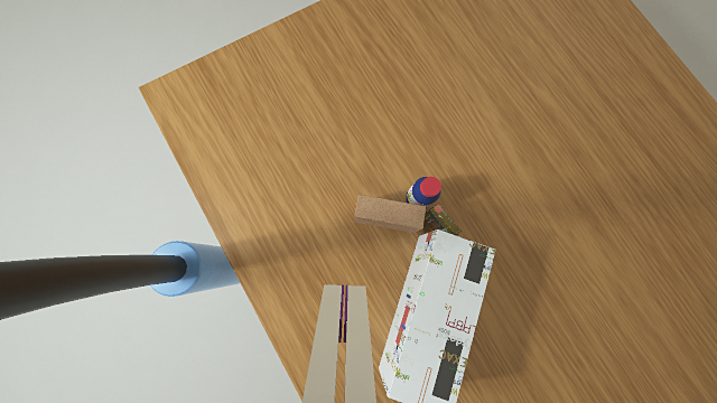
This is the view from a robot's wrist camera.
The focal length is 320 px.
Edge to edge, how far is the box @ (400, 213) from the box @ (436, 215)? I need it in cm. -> 0.9
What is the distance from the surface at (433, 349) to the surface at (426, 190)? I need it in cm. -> 22.3
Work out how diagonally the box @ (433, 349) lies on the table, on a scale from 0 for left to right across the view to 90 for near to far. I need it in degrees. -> 71
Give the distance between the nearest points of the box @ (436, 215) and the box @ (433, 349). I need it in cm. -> 0.7
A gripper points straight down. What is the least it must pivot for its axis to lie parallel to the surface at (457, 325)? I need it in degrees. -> 90
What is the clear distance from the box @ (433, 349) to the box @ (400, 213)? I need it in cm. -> 1.1
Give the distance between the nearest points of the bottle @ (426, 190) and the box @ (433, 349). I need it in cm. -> 4.7
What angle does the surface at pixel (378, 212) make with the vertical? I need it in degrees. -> 90
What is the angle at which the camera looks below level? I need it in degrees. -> 79
